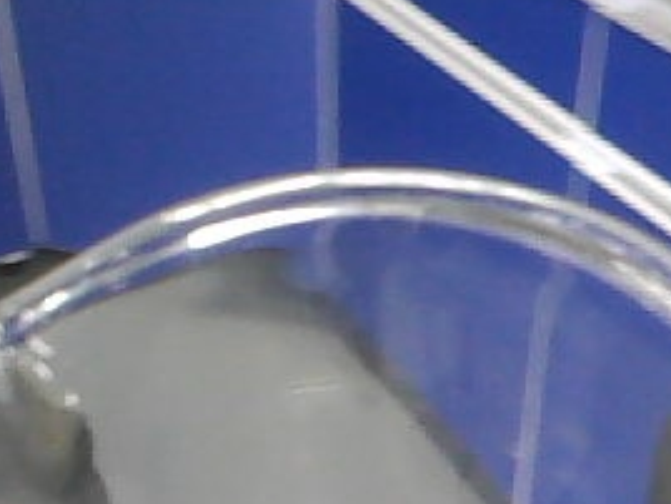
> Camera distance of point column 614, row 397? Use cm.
Somewhere near 11.3 cm.
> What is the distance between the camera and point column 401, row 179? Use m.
Maybe 0.118 m.
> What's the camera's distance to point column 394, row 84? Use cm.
123.1 cm or so.
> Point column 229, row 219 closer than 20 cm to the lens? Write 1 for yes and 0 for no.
1
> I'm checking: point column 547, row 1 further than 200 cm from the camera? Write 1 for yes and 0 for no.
0
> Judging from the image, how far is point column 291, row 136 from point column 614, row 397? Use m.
Roughly 1.290 m in a straight line.
